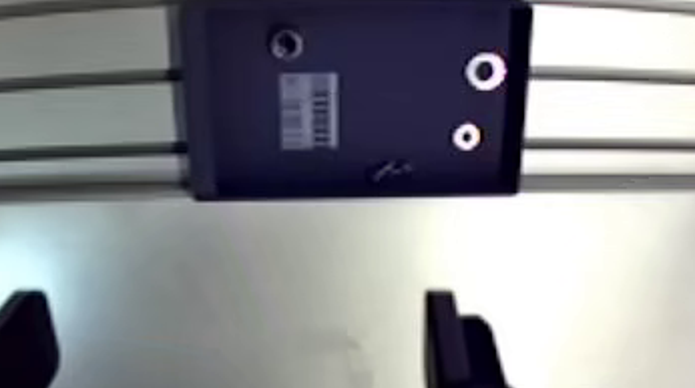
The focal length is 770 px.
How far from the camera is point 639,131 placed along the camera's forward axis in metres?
0.509

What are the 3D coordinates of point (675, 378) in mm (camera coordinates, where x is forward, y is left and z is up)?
(586, -273, -153)

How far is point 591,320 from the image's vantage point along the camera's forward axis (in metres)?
0.558

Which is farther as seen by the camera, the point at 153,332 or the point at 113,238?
the point at 153,332

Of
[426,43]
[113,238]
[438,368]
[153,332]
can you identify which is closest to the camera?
[438,368]

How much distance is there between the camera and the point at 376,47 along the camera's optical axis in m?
0.472

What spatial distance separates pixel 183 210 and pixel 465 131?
0.632 feet

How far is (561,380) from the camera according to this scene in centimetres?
58.0

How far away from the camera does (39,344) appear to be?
0.529 feet

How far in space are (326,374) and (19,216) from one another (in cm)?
25.4

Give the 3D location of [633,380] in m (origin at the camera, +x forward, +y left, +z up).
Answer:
(0.584, -0.233, -0.151)

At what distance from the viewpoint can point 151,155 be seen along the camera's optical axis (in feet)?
1.657

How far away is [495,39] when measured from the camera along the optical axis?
1.549ft

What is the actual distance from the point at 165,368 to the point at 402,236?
208mm

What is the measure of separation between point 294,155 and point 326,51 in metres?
0.073

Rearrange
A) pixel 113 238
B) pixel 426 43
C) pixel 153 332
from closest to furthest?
pixel 426 43
pixel 113 238
pixel 153 332

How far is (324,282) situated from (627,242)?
22.0cm

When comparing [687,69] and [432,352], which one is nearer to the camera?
[432,352]

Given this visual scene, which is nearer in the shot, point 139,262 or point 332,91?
point 332,91

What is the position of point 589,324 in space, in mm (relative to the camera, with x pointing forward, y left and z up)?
(559, -183, -99)

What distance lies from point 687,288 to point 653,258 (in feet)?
0.147

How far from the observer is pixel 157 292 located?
1.754ft

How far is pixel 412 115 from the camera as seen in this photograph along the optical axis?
1.615 feet
